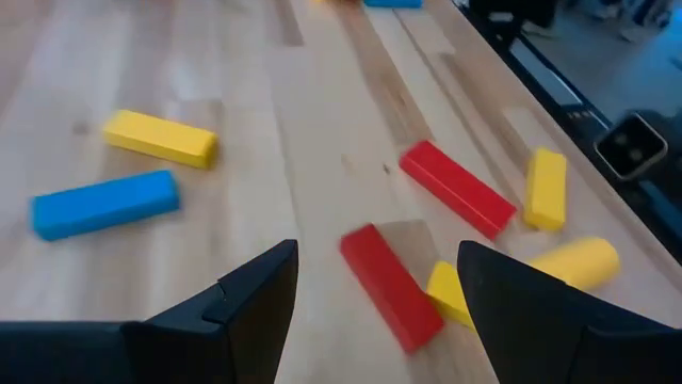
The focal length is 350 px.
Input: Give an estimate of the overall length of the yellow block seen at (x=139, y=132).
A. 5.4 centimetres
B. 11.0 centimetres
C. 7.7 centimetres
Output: C
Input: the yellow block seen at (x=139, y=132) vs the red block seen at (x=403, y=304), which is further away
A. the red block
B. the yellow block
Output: B
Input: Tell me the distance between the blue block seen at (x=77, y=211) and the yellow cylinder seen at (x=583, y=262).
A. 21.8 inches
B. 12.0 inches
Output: B
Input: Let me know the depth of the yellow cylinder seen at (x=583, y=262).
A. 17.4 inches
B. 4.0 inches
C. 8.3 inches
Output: C
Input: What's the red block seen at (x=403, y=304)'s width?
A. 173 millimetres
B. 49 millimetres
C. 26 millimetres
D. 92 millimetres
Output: C
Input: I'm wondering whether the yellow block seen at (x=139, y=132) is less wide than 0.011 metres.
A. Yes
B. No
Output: B
